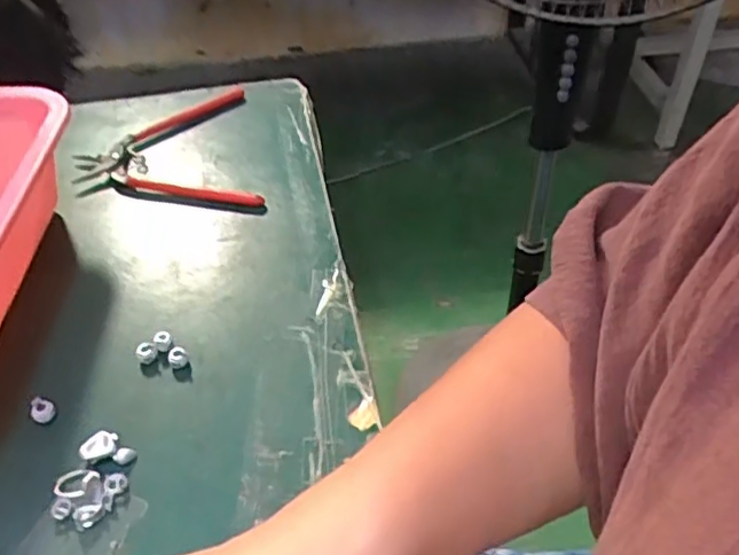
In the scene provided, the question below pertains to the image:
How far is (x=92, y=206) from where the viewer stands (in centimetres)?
48.0

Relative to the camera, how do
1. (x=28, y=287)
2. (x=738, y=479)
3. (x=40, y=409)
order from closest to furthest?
(x=738, y=479), (x=40, y=409), (x=28, y=287)

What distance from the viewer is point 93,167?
50.7 cm

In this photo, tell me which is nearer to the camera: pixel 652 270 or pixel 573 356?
pixel 652 270

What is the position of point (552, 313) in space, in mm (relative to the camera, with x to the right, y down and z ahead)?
(82, 16, 313)

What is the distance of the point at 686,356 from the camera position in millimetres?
197

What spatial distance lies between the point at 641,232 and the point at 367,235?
1300 millimetres

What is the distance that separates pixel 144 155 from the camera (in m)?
0.514

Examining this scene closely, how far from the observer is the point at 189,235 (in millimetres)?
453

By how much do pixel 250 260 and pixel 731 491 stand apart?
316 millimetres

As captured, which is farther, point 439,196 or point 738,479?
point 439,196

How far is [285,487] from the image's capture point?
1.072 ft

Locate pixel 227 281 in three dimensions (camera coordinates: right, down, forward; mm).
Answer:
(-84, 2, 419)

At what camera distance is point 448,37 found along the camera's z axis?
2.035m

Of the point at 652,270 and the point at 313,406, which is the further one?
the point at 313,406

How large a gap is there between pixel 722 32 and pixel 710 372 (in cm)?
210.2

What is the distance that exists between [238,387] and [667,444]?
0.231m

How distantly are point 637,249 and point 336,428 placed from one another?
0.171m

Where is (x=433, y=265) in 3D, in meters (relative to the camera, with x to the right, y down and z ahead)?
(0.137, -0.026, 1.495)

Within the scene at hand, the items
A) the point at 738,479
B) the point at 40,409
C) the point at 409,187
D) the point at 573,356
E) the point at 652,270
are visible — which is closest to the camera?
the point at 738,479

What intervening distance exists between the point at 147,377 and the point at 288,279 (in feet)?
0.329

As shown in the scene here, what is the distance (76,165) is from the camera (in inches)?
20.17

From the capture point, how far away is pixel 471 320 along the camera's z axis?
1.405 meters
